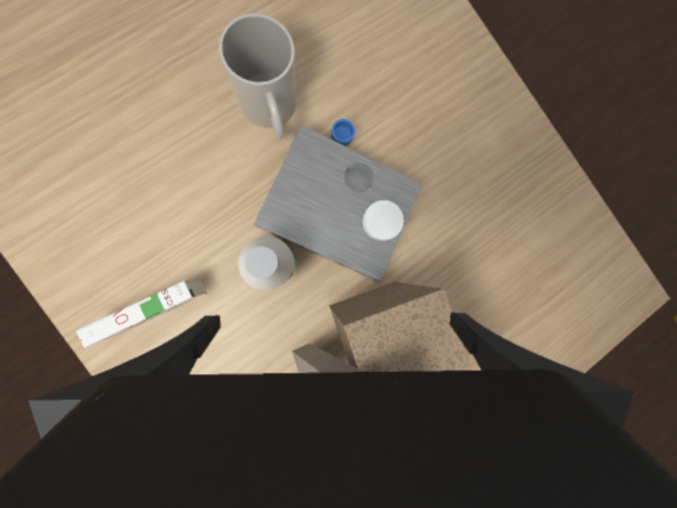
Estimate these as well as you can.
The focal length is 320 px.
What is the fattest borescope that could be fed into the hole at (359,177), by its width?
About 4 centimeters.
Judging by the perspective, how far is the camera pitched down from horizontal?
About 83 degrees.
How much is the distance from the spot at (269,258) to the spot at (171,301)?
About 14 centimeters.
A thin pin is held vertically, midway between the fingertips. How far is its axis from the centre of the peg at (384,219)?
About 12 centimeters.
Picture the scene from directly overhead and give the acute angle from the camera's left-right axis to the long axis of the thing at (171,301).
About 26 degrees.
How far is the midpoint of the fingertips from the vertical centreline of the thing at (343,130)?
About 21 centimeters.
